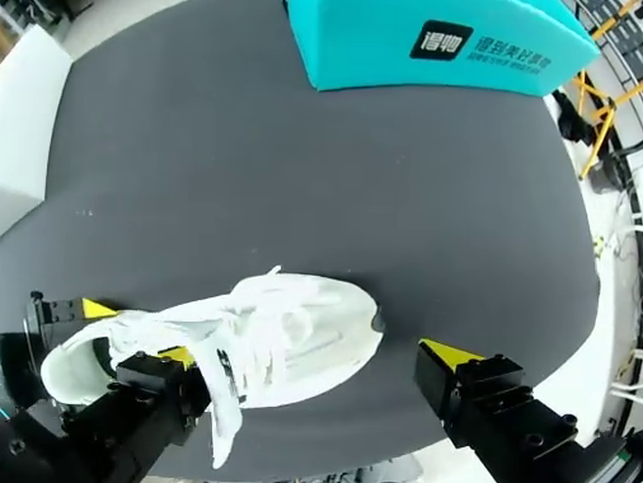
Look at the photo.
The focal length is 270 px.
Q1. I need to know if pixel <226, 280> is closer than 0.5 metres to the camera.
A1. yep

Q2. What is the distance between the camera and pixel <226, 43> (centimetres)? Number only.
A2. 26.1

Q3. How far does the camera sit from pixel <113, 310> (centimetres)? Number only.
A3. 22.1

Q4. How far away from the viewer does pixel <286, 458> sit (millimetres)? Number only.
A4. 215

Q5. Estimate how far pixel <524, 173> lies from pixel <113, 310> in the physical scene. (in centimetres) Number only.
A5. 51.0

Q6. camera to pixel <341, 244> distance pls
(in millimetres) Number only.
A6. 242

